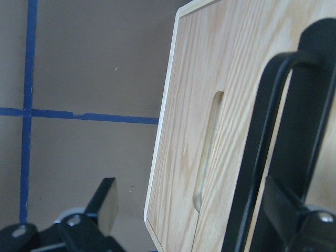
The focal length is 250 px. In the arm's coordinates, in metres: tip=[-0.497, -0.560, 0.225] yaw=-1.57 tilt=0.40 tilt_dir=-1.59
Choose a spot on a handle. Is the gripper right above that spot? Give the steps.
Handle: pixel (262, 137)
Spot straight below the gripper: (123, 122)
Error right in the image ≈ 0.027 m
Error up in the image ≈ 0.036 m, ignoring height (the point only appears below the landing spot because of the viewpoint)
Image right, in the arm's axes = (cos(yaw), sin(yaw)) = (cos(-1.57), sin(-1.57)) = (0.001, -1.000)
Image up, in the arm's axes = (-sin(yaw), cos(yaw)) = (1.000, 0.001)
Move = error right · image right + error up · image up = 0.027 · (0.001, -1.000) + 0.036 · (1.000, 0.001) = (0.036, -0.027) m
Goal = tip + move = (-0.497, -0.560) + (0.036, -0.027) = (-0.461, -0.587) m
Distance to move = √(0.036² + (-0.027)²) = 0.045 m
Lined up (within 0.02 m)? 0.045 ≥ 0.02, so no
